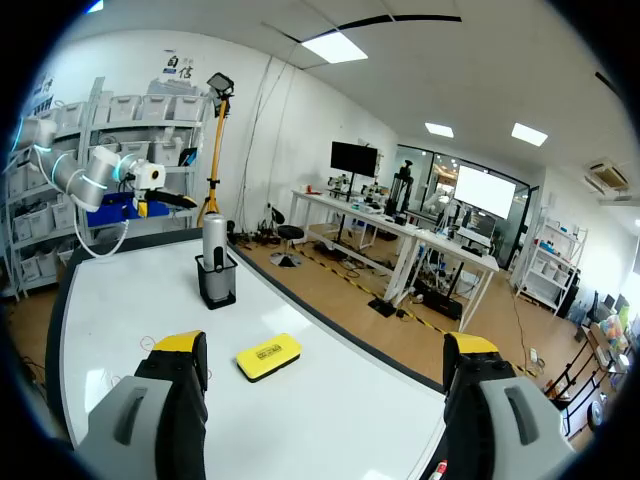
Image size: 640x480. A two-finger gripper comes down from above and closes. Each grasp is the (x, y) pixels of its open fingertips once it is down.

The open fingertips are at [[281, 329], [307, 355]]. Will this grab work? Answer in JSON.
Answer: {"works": false, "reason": "slips"}

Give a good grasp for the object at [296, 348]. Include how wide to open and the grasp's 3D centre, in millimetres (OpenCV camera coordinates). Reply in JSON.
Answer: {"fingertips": [[252, 346], [284, 378]], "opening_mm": 86, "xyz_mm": [-97, 196, 305]}

